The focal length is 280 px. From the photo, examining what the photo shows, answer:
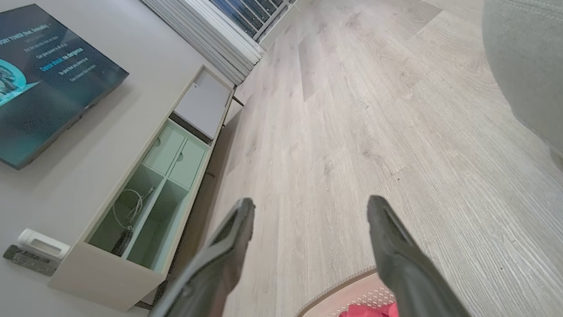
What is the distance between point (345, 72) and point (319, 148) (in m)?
0.513

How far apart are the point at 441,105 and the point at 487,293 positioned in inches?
20.81

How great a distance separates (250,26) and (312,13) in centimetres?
117.9

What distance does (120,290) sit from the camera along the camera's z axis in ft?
4.114

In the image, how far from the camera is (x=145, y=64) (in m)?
2.728

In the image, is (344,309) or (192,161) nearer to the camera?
(344,309)

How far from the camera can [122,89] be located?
2313mm

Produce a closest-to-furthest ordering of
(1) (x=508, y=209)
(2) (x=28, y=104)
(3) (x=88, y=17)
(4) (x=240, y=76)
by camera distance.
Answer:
1. (1) (x=508, y=209)
2. (2) (x=28, y=104)
3. (3) (x=88, y=17)
4. (4) (x=240, y=76)

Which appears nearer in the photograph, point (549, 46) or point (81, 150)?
point (549, 46)

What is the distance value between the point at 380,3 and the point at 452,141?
1326mm

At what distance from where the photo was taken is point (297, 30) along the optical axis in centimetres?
313.2

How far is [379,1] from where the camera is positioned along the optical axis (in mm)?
1702

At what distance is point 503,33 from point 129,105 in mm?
2404

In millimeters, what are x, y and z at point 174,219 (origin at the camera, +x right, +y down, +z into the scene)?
(-573, 334, 1605)

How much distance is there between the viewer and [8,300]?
45.53 inches

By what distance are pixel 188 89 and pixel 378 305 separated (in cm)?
214.5

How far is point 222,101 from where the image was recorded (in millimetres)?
2561

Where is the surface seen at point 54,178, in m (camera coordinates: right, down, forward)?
(-1.157, 0.102, 1.545)

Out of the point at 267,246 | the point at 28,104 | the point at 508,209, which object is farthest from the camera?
the point at 28,104

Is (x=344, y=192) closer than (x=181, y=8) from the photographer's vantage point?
Yes

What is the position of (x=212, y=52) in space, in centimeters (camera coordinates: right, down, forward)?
(-85.2, -133.0, 370.0)

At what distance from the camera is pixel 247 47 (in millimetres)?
3733

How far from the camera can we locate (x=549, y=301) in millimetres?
380
